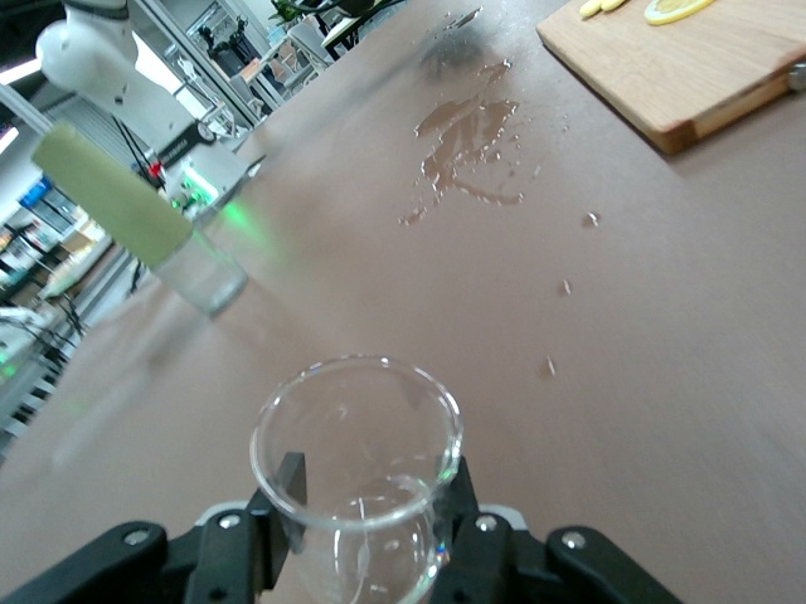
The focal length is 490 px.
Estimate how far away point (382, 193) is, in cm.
50.6
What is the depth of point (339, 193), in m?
0.593
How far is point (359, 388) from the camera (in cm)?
16.7
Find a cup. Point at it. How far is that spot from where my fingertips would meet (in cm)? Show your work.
Where the fingertips would meet: at (374, 481), depth ~ 16.4 cm
Cup: at (373, 424), depth ~ 16.7 cm
Forward = object depth - fingertip depth = 16.7 - 16.4 = 0.3 cm
Right of the fingertips ~ 0.0 cm
Down from the fingertips ~ -1.9 cm
Straight-line distance = sqrt(forward**2 + right**2 + down**2) = sqrt(0.3**2 + 0.0**2 + (-1.9)**2) = 1.9 cm
